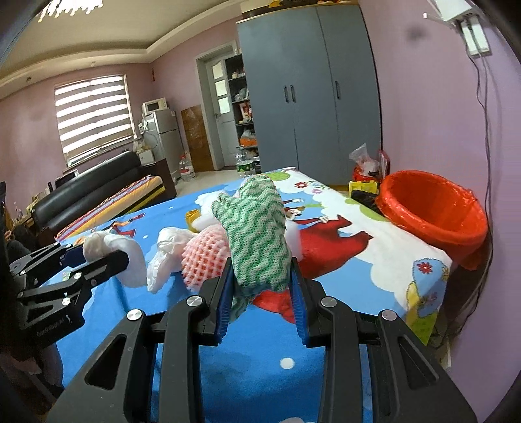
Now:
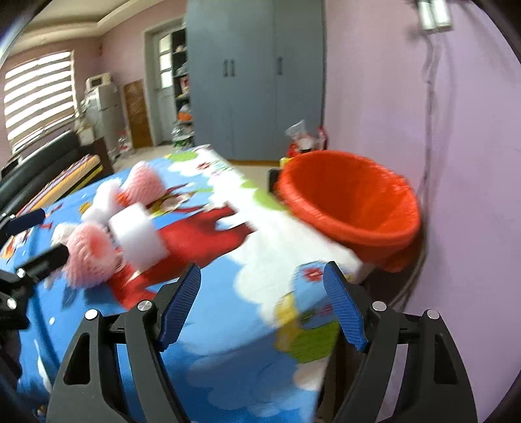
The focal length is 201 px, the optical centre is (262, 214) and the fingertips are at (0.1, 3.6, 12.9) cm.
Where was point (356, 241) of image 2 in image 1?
[451, 242]
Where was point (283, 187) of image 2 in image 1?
[388, 201]
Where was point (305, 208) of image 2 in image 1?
[411, 216]
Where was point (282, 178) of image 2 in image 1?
[382, 195]
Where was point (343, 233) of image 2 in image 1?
[441, 236]
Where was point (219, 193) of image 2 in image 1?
[328, 207]
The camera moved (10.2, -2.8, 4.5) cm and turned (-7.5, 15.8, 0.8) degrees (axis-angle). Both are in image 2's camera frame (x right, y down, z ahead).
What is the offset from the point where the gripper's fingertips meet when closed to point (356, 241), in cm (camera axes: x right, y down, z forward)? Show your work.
In image 1: (451, 242)
Lens distortion: too large to triangulate
Estimated depth ~ 23.4 cm
Right of the camera ~ 11.9 cm
Down from the camera ~ 3.4 cm
Offset = (right, down, depth) - fingertips = (11.9, 3.4, 23.4) - (0.1, 3.6, 12.9) = (11.8, -0.2, 10.5) cm
Is that point where the fingertips would close? no
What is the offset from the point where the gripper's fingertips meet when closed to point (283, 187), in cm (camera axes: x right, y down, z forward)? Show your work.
In image 1: (388, 201)
Lens distortion: too large to triangulate
Estimated depth ~ 30.8 cm
Right of the camera = (x - centre x) * depth / focal length = (283 - 262) * 30.8 / 201 = 3.2 cm
Down from the camera = (y - centre y) * depth / focal length = (187 - 214) * 30.8 / 201 = -4.1 cm
Offset = (right, down, depth) - fingertips = (3.2, -4.1, 30.8) - (0.1, 3.6, 12.9) = (3.1, -7.7, 17.9) cm
Is that point where the fingertips would close? no
